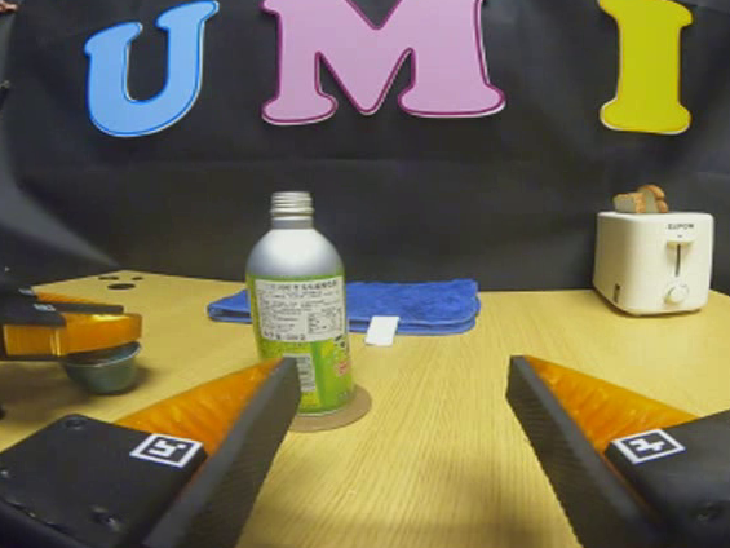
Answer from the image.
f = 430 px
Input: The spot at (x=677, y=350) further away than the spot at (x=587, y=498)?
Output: Yes.
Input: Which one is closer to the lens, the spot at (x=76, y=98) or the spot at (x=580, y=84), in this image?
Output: The spot at (x=580, y=84).
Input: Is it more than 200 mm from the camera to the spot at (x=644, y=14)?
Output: Yes.
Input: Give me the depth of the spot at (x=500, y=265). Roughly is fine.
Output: 626 mm.
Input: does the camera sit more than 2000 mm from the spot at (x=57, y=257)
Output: No.
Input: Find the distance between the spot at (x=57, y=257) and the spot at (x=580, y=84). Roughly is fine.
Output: 988 mm.
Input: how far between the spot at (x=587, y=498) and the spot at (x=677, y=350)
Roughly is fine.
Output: 349 mm.
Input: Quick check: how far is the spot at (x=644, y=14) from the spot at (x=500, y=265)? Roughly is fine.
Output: 517 mm.
